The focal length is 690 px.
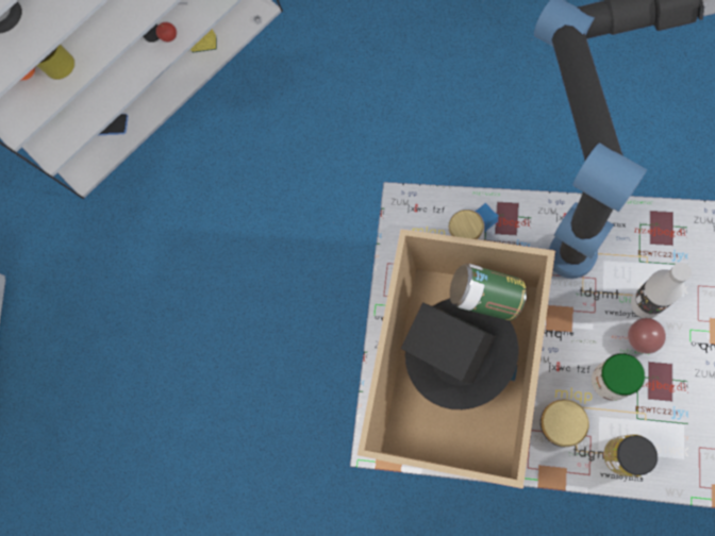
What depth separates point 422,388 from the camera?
1.194 metres

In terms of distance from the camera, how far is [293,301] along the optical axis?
2.051m

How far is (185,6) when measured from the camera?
2.178 meters

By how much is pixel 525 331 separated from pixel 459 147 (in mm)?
933

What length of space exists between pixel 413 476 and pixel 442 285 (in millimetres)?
733

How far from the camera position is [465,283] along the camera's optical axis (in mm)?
1106

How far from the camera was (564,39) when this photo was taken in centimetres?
108.9

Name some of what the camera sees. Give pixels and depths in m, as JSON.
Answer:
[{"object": "ball", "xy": [647, 335], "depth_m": 1.204}, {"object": "bottle", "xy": [660, 290], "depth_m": 1.130}, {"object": "jar", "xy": [631, 455], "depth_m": 1.102}, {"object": "can", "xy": [564, 423], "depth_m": 1.217}]

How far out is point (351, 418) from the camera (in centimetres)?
193.0

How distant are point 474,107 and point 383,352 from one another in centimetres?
122.6

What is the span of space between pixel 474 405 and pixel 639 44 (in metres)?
1.488

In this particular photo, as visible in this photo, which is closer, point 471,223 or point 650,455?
point 650,455

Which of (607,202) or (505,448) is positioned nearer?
(607,202)

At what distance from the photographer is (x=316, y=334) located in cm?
201.2

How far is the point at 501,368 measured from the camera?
1.155 m

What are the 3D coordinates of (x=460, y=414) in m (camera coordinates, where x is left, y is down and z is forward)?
(-0.193, 0.275, 1.283)

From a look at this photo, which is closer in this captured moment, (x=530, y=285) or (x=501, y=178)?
(x=530, y=285)

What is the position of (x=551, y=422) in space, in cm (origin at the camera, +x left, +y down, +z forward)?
(-35.0, 27.9, 122.1)
